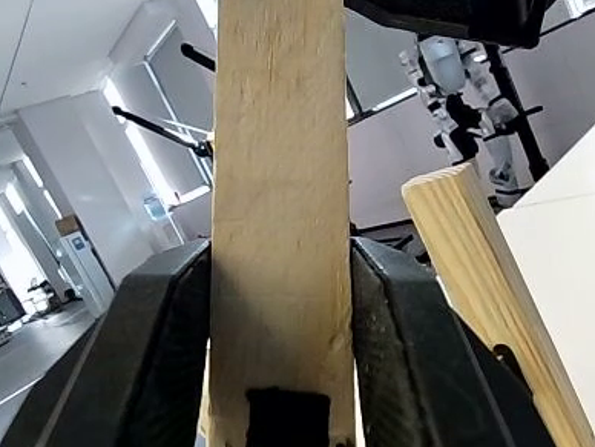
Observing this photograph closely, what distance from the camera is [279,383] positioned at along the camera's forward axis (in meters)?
0.084

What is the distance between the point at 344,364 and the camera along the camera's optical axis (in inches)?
3.33

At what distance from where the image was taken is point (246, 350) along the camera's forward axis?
85mm

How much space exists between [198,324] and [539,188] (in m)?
0.886

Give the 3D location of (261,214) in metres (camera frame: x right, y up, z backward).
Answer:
(-0.007, 0.002, -0.091)

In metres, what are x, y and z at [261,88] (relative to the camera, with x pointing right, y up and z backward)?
(-0.008, 0.028, -0.096)

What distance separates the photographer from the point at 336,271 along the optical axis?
3.47 inches

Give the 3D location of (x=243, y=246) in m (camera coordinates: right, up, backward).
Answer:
(-0.011, -0.004, -0.090)

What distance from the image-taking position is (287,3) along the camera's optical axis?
0.330 ft

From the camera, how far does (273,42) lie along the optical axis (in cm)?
9.9

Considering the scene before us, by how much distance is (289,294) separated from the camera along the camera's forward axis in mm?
87

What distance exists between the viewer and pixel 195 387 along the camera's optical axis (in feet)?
0.250

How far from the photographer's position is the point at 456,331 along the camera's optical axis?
65 mm

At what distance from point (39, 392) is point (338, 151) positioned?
6.5 cm
